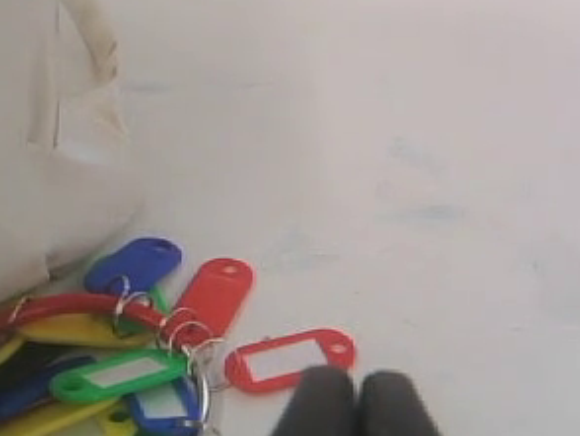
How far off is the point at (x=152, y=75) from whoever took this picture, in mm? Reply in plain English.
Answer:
From the lens, the point at (x=152, y=75) is about 517mm away.
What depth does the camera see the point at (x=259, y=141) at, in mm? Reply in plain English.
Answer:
The depth of the point at (x=259, y=141) is 469mm.
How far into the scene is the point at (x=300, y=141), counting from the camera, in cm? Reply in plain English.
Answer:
The camera is separated from the point at (x=300, y=141) by 47.0cm.
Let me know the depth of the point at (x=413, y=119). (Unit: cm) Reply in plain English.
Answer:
Looking through the camera, the point at (x=413, y=119) is about 48.8cm away.
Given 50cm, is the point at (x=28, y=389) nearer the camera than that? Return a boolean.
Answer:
true
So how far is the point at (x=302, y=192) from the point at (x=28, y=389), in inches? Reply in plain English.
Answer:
A string stretched from the point at (x=302, y=192) to the point at (x=28, y=389) would measure 6.2in.
